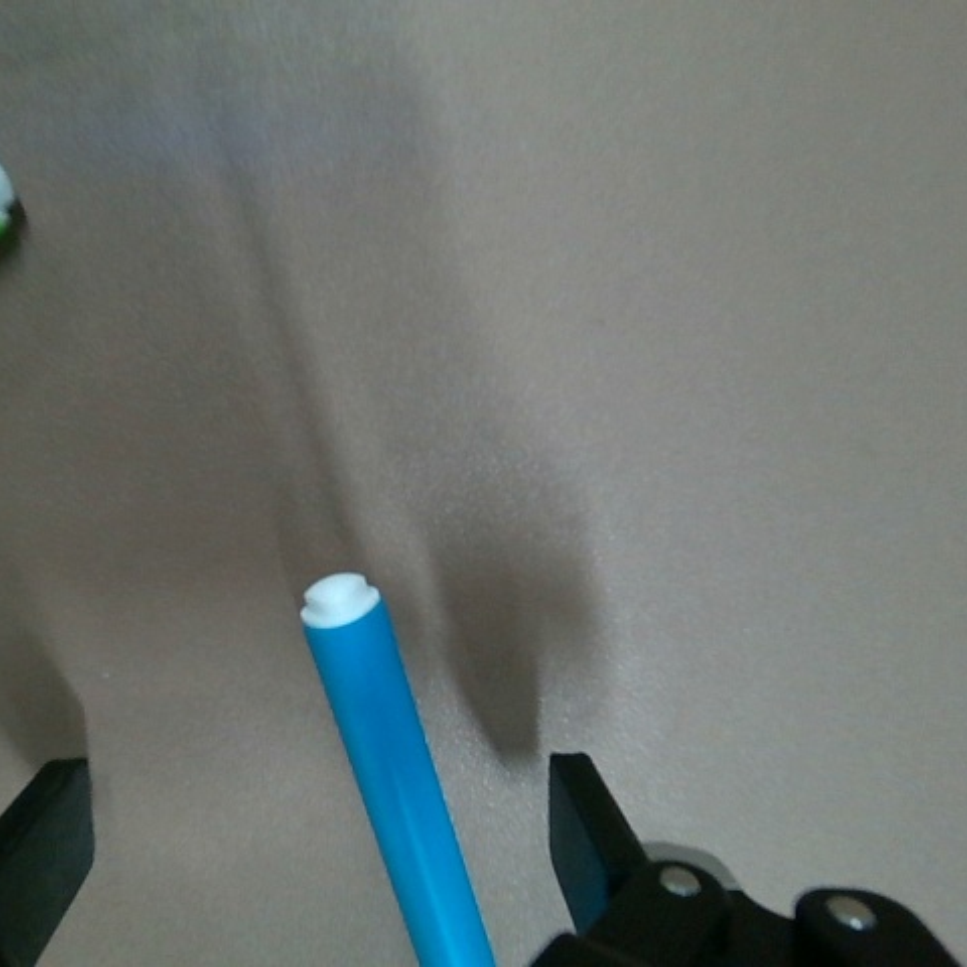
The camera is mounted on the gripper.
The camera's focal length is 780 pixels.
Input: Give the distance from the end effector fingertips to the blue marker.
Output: Around 26 mm.
